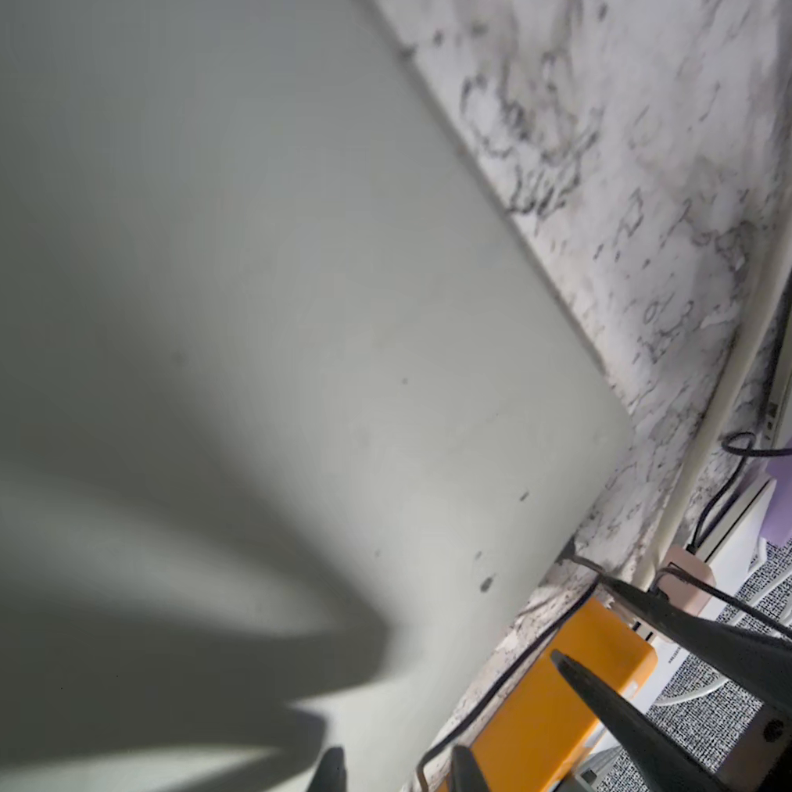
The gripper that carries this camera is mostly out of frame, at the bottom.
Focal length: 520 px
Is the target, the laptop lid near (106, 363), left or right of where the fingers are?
left

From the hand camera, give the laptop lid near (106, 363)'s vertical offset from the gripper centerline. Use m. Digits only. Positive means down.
-0.076

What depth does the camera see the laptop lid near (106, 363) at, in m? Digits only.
0.042

